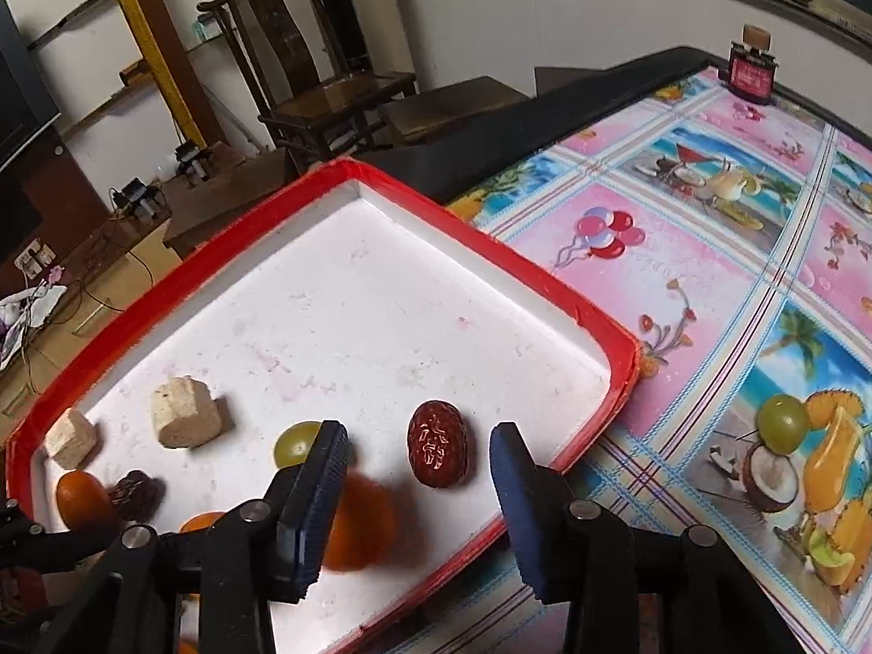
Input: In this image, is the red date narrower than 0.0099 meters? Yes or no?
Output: no
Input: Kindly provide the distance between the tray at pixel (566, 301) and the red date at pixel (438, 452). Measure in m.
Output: 0.078 meters
